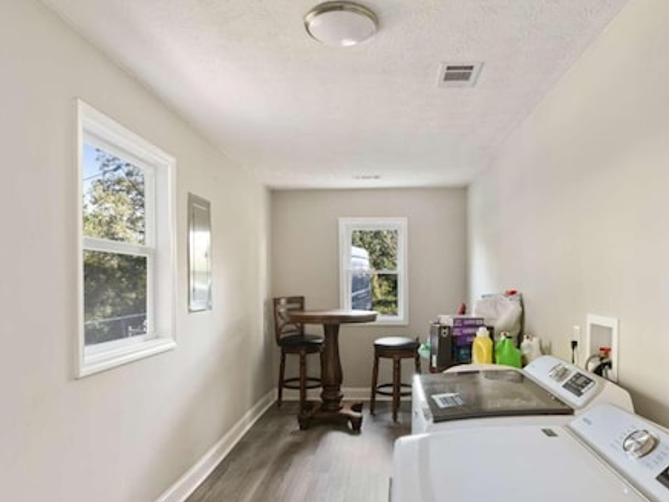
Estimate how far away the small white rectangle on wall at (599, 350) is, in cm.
179.1
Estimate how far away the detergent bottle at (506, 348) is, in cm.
262.1
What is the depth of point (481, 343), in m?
2.70
